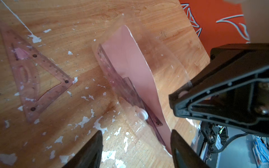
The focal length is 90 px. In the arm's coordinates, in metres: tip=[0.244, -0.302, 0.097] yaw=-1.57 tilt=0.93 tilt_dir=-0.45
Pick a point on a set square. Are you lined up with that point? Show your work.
Set square: pixel (29, 75)
Where the gripper would land, going straight down: (112, 127)
Gap right in the image ≈ -0.119 m
Gap up in the image ≈ 0.064 m
Image right, in the arm's axes = (cos(yaw), sin(yaw)) = (cos(-1.57), sin(-1.57)) = (0.001, -1.000)
Image up, in the arm's axes = (-sin(yaw), cos(yaw)) = (1.000, 0.001)
Move = gap right × image right + gap up × image up = -0.119 × (0.001, -1.000) + 0.064 × (1.000, 0.001) = (0.064, 0.119) m
New position = tip + move = (0.244, -0.302) + (0.064, 0.119) = (0.308, -0.183) m
Length of the move = √(0.064² + 0.119²) = 0.135 m
Lined up (within 0.02 m)? 0.135 ≥ 0.02, so no
